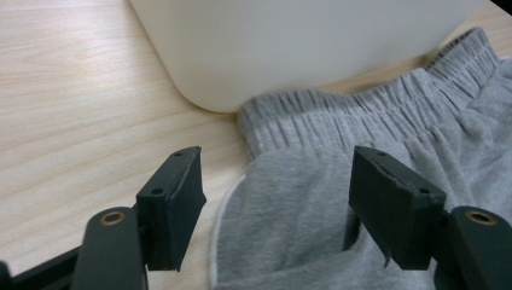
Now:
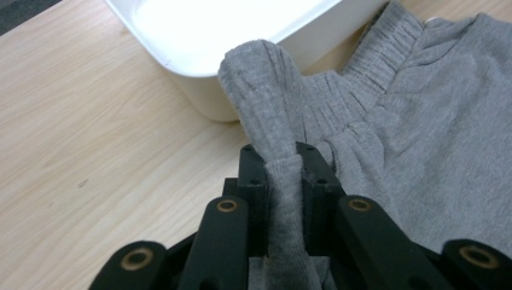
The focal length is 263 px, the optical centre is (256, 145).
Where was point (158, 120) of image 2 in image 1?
[106, 83]
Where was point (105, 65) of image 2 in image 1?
[54, 0]
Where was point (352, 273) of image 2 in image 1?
on the gripper
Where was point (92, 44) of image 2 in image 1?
out of view
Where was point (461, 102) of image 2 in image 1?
[505, 167]
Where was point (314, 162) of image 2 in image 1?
on the gripper
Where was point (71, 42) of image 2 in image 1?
out of view
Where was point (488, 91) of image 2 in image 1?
out of view
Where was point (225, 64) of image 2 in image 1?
moved
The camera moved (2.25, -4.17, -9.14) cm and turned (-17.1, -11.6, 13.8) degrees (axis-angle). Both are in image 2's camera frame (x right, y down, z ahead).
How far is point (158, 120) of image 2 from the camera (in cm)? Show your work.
In image 1: (106, 83)
Lens distortion: small
Corrected for the turn = (106, 83) rotated by (17.1, 11.6, -13.8) degrees = (140, 36)
Parallax in y = 36 - 120 = -84 px
Pixels from centre = 36 - 145 = -109 px
Depth = (focal length · move down - pixels from centre · move ahead) / parallax = (263 · (-4.17) - (-109) · (-9.14)) / (-84) = (-1096.71 - 996.26) / (-84) = -2092.97 / (-84) = 24.9 cm
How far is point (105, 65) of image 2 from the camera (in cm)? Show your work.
In image 1: (54, 0)
Lens distortion: small
Corrected for the turn = (54, 0) rotated by (17.1, 11.6, -13.8) degrees = (62, -37)
Parallax in y = -37 - 65 = -102 px
Pixels from centre = -37 - 145 = -182 px
Depth = (focal length · move down - pixels from centre · move ahead) / parallax = (263 · (-4.17) - (-182) · (-9.14)) / (-102) = (-1096.71 - 1663.48) / (-102) = -2760.19 / (-102) = 27.1 cm
